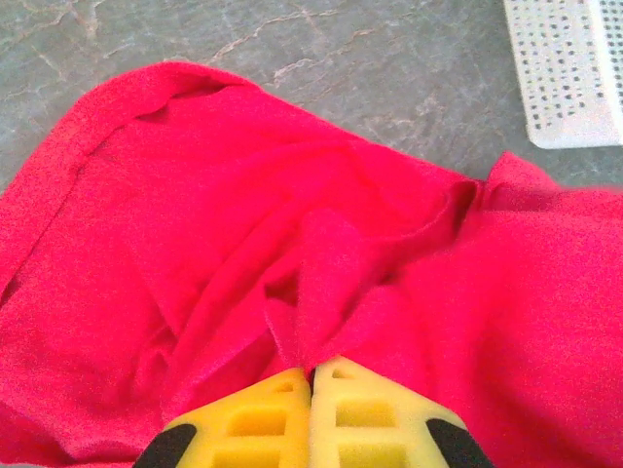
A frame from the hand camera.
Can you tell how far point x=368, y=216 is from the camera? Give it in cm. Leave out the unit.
29.5
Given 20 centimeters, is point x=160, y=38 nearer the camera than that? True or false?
false
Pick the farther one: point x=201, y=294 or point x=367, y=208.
point x=367, y=208
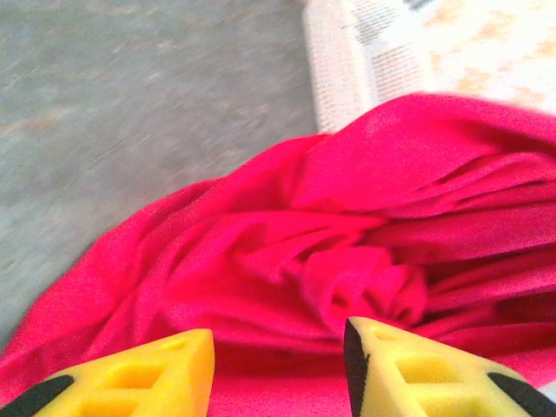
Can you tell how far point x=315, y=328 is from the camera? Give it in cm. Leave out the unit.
18.0
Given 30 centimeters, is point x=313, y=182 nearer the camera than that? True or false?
true
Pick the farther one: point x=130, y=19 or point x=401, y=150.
point x=130, y=19
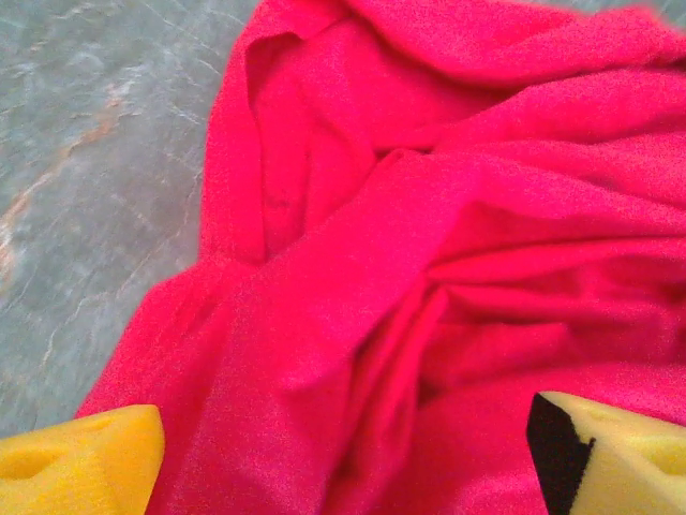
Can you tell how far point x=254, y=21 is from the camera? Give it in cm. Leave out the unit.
18.2
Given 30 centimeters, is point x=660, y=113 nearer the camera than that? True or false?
true
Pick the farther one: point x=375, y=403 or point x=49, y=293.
point x=49, y=293
